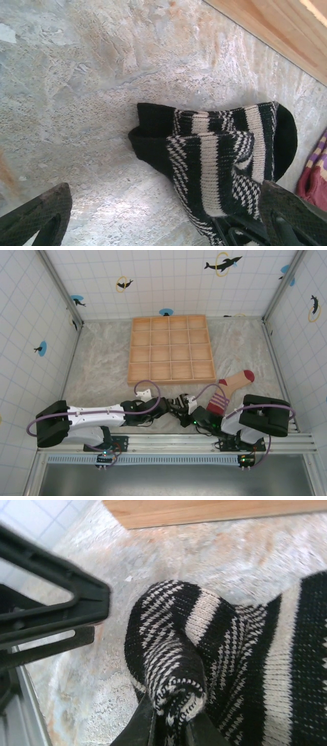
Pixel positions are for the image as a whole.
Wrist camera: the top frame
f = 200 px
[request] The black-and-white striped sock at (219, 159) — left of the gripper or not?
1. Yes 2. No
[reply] 2.
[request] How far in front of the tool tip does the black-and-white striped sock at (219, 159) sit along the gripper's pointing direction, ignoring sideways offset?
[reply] 2.1 centimeters.
